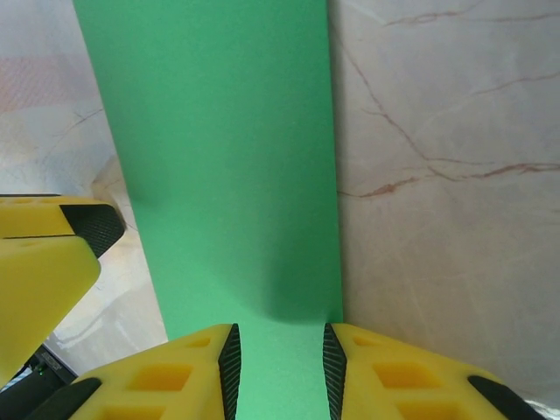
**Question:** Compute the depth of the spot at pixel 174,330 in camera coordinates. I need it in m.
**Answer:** 0.159

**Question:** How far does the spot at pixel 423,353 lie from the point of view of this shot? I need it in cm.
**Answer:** 7.0

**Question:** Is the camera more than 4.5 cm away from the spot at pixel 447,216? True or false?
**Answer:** true

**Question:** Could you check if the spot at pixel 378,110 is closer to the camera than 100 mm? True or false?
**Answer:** true

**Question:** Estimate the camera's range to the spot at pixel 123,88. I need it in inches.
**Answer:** 4.5

